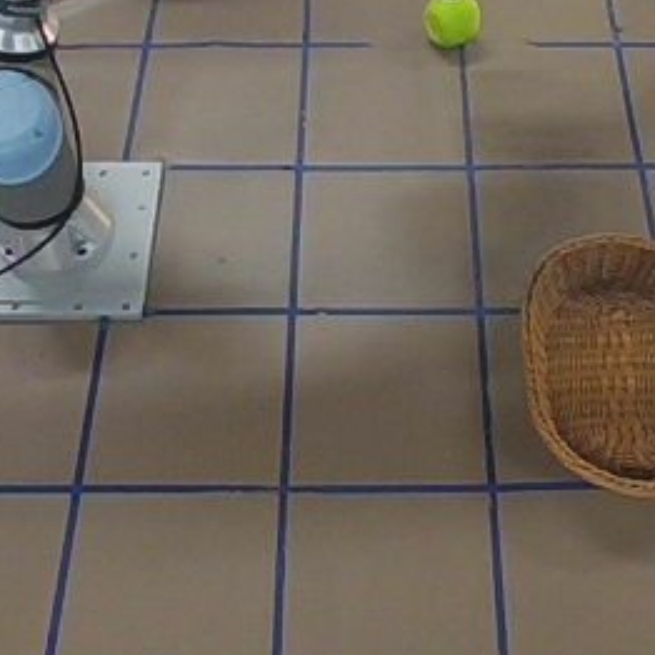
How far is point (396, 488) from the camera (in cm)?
106.2
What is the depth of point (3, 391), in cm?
112.7
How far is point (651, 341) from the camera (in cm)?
113.9
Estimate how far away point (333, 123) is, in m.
1.343
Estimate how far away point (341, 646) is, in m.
0.977
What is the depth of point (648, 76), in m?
1.387
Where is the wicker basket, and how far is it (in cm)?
(646, 403), 109.6 cm
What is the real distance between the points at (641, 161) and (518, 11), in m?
0.343
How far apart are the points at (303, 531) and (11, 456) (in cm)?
36.0
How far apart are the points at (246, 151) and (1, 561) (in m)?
0.639
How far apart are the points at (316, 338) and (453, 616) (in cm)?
38.1
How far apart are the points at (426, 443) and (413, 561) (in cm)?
14.2
